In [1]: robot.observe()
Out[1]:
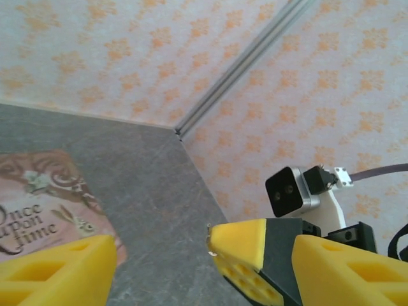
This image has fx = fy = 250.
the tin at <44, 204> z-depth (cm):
28.3
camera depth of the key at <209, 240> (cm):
17.3
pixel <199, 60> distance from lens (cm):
65.2
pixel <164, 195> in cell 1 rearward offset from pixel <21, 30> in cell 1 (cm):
17.5
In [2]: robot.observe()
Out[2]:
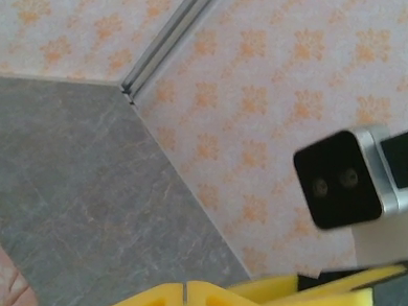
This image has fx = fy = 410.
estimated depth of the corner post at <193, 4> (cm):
72.3
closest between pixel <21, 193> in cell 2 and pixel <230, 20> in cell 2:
pixel <21, 193> in cell 2
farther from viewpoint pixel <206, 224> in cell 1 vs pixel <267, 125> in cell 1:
pixel <267, 125> in cell 1
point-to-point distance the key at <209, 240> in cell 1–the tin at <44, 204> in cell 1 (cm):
21.4
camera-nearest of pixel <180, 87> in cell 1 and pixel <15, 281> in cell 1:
pixel <15, 281> in cell 1
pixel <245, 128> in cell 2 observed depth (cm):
71.8
